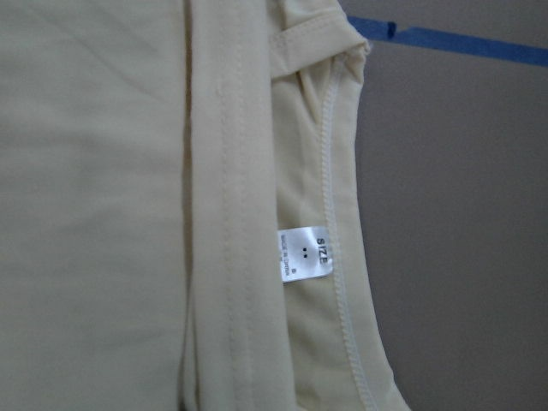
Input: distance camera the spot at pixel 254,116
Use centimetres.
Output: Estimated at 16.2 centimetres.
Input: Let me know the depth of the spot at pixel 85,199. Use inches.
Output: Somewhere near 5.6 inches.
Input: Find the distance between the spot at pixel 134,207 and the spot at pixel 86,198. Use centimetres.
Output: Approximately 1.7 centimetres.
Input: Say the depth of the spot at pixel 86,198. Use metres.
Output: Depth: 0.142 metres.
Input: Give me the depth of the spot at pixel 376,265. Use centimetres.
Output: I'd estimate 17.3 centimetres.
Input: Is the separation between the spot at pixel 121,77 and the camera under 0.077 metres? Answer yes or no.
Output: no
